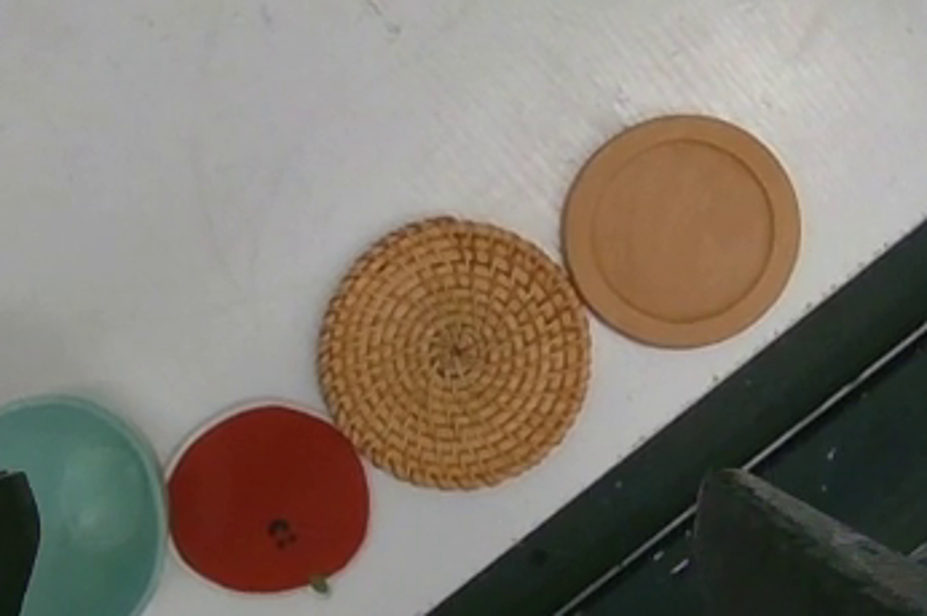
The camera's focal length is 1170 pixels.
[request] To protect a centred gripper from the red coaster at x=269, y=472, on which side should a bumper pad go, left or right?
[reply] left
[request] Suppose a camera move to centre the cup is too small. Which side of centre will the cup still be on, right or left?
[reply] left
